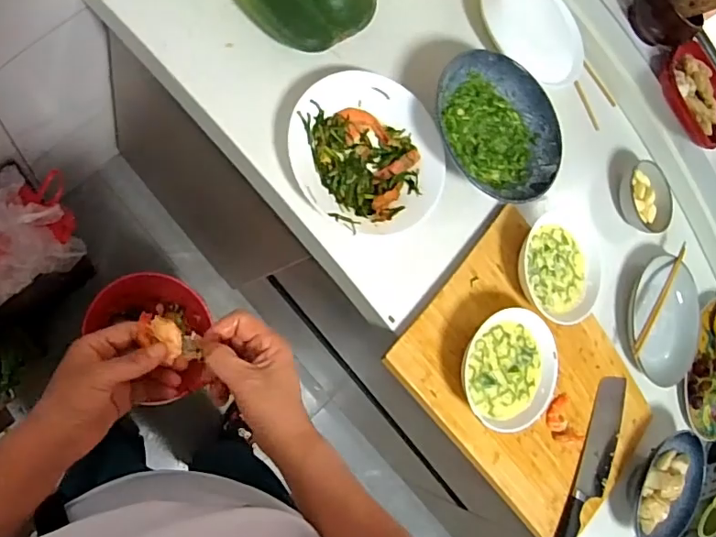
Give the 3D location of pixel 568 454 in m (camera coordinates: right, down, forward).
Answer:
(0.321, 0.266, 0.756)

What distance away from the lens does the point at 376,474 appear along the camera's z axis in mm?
1625

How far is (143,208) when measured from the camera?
4.611ft

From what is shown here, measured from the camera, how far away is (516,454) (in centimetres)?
71.5

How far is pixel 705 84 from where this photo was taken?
2.517ft

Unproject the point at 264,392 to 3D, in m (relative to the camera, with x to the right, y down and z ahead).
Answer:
(-0.071, 0.099, 0.438)

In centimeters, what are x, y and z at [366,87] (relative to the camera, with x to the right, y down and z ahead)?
(1.8, -22.3, 68.2)

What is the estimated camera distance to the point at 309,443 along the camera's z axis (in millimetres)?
433

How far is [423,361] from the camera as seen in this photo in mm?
661

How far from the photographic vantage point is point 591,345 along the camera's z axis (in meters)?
0.781

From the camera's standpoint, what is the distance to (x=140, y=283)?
117.7cm

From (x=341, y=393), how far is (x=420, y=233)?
2.975 ft

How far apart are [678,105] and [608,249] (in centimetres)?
26.1

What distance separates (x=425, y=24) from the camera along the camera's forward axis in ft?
2.447

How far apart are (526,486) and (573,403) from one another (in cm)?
13.1

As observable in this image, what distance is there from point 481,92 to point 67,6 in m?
0.561
